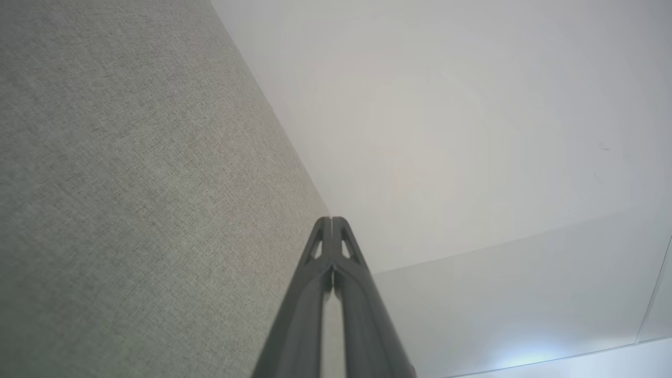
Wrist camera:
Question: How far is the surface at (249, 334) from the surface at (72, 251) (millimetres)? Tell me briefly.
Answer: Around 131 mm, point to point.

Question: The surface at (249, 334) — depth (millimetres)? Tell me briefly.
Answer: 200 mm.

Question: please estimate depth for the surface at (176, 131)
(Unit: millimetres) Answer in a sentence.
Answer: It's 199 mm away.

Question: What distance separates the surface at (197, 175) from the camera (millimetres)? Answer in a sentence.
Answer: I'd estimate 203 mm.

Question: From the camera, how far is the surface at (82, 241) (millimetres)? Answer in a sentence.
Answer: The surface at (82, 241) sits about 127 mm away.

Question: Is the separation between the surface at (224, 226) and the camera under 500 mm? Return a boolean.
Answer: True

